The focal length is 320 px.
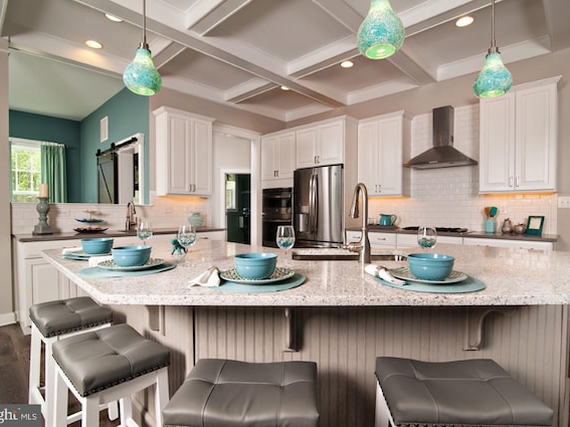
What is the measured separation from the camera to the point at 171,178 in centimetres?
406

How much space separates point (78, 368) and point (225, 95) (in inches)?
172

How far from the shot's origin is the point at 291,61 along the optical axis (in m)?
3.86

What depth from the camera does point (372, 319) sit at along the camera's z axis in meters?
1.28

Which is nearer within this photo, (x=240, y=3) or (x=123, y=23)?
(x=240, y=3)

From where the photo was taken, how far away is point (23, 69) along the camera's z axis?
3.87m

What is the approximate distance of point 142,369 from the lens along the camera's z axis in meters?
1.17

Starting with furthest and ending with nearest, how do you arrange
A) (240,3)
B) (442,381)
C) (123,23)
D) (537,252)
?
(123,23) → (240,3) → (537,252) → (442,381)

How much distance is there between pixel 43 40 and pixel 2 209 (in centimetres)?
172

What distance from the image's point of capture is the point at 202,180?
4.37 m

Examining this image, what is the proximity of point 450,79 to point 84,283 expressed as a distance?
14.2ft

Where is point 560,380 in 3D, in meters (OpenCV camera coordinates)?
(1.10, 0.67, 1.25)

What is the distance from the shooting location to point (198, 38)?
3.06 metres

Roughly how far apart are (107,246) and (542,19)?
405cm

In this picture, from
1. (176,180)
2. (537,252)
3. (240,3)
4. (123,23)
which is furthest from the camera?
(176,180)

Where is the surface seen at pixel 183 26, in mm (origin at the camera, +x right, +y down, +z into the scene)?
(-917, -1694, 2925)

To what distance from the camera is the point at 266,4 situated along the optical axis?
110 inches

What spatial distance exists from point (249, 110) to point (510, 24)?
11.6 ft

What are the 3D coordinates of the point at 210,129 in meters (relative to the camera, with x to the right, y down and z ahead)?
(-1.02, -1.16, 4.44)

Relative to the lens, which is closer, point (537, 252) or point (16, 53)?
point (537, 252)

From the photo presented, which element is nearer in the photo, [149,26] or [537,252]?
[537,252]

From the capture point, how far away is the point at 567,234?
317cm

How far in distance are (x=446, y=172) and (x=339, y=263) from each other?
124 inches
